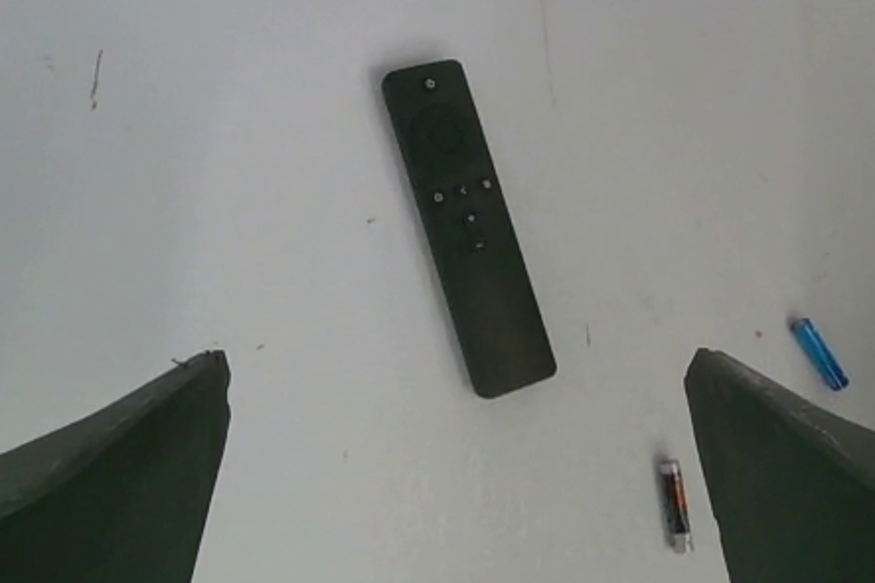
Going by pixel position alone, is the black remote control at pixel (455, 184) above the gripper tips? yes
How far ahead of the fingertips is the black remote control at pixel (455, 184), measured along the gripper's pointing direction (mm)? 157 mm
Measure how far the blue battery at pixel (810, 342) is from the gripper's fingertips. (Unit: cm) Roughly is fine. 32 cm
